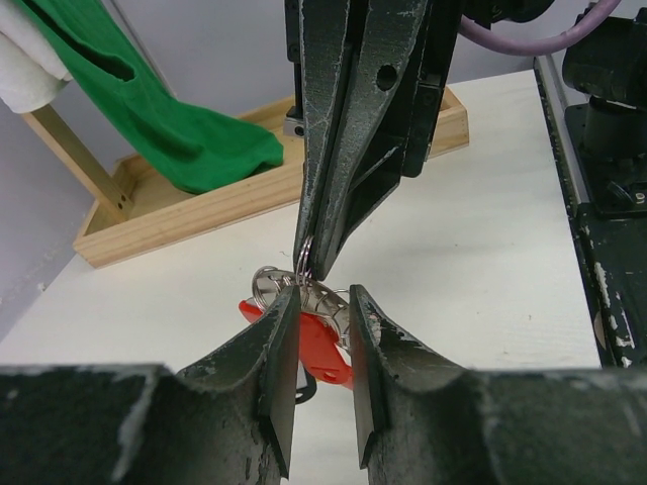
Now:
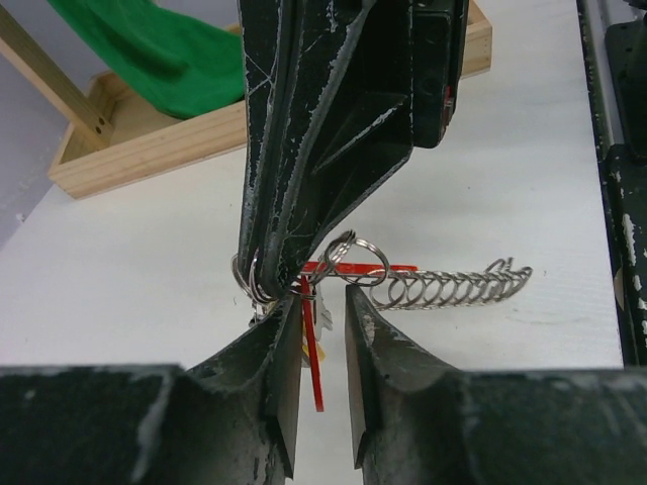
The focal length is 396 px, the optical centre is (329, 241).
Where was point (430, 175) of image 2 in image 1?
[421, 235]
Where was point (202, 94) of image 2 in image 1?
[215, 172]
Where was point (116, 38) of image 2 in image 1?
[145, 127]
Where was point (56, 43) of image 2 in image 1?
[88, 134]
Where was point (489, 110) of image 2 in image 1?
[471, 178]
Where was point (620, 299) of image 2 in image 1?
[601, 339]
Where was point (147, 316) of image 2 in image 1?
hidden
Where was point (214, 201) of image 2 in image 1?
[225, 266]
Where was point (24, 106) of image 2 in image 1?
[56, 187]
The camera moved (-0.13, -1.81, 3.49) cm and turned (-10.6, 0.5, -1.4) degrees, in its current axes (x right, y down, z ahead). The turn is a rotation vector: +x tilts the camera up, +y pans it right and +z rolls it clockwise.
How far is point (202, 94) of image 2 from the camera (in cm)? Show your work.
In image 1: (215, 172)
Lens distortion: small
Without the rotation = (215, 172) rotated by (10.6, -0.5, 1.4) degrees = (208, 90)
Disparity in x = 208 - 202 = 6 px, too small to triangulate
Estimated depth: about 55.0 cm
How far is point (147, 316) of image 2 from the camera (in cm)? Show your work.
In image 1: hidden, so can't triangulate
Estimated depth: about 38.9 cm
